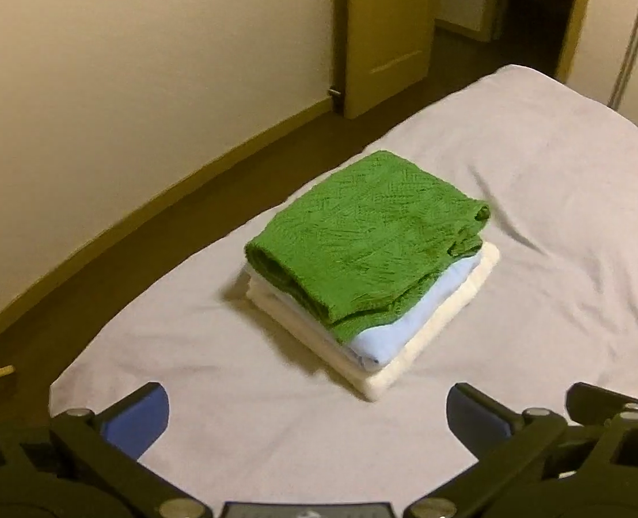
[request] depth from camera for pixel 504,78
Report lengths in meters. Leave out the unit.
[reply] 1.070
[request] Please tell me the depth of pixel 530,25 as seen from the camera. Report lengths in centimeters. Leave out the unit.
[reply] 268.1
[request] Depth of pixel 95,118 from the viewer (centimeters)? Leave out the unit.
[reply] 115.3
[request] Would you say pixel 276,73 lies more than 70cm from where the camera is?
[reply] yes
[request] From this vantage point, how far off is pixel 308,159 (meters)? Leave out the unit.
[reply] 1.822
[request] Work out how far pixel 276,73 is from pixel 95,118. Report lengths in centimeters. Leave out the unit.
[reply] 80.1
